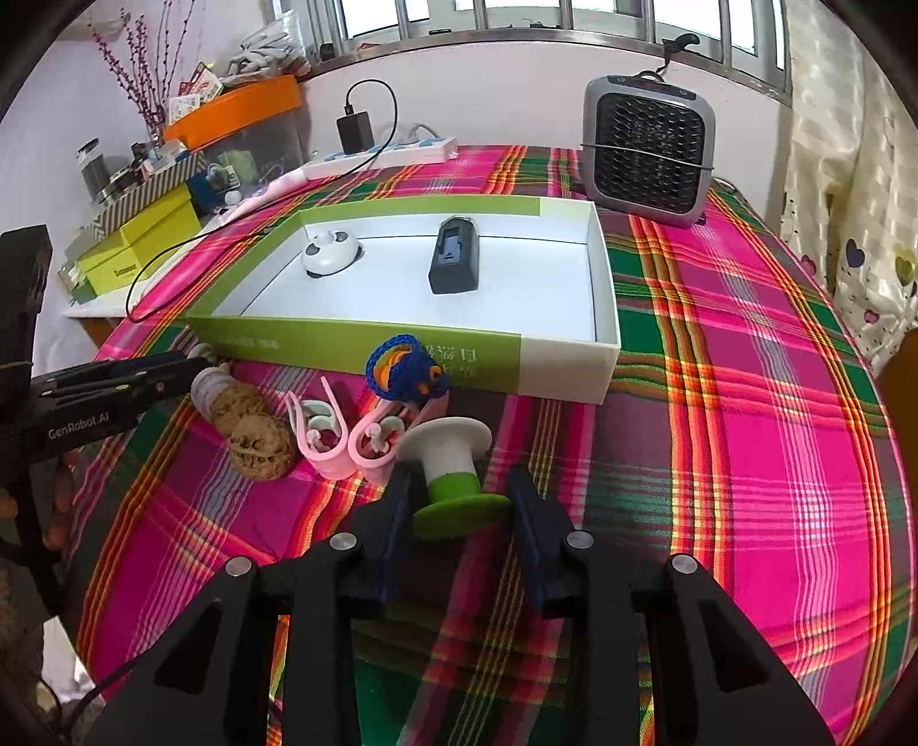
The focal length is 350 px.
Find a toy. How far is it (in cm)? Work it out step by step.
Location: (447, 444)
Opposite edges: (439, 418), (466, 535)
Apparent span = √((466 − 439)² + (535 − 418)²) = 120 px
Physical span ≈ 3.9 cm
Distance from the camera = focal length × physical span ÷ apparent span = 350 × 3.9 ÷ 120 = 11.4 cm
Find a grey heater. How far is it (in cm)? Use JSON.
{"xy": [648, 133], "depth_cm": 20.0}
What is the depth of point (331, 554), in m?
0.07
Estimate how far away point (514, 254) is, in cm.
22.7
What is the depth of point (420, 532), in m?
0.10
